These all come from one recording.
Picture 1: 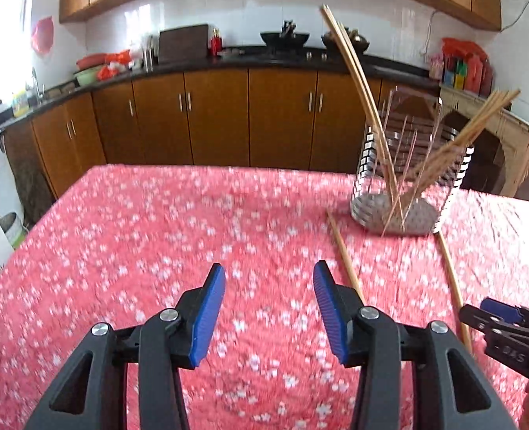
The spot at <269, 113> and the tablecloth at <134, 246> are 121.4 cm apart.
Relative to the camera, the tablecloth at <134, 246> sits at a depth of 25.7 cm.
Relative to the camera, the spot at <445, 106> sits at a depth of 98.5 cm.
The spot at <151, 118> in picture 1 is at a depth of 133.9 cm.
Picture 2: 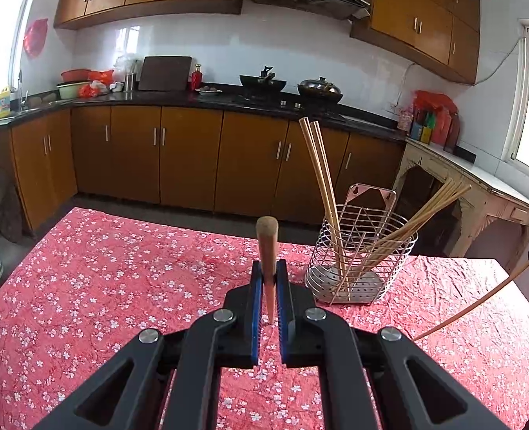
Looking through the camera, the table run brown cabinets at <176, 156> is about 137.9 cm away.
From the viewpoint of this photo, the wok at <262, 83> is 131.2 cm away.
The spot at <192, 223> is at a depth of 151.8 cm.
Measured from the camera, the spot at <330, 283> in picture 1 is 9.7 cm away.
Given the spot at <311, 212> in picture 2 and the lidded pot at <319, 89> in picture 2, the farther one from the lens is the spot at <311, 212> in picture 2.
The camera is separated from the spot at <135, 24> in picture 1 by 133.8 cm.
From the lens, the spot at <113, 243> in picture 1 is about 25.9 cm away.
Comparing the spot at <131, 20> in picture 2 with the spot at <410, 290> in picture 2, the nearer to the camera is the spot at <410, 290> in picture 2.
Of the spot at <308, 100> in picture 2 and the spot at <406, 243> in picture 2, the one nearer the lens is the spot at <406, 243> in picture 2.
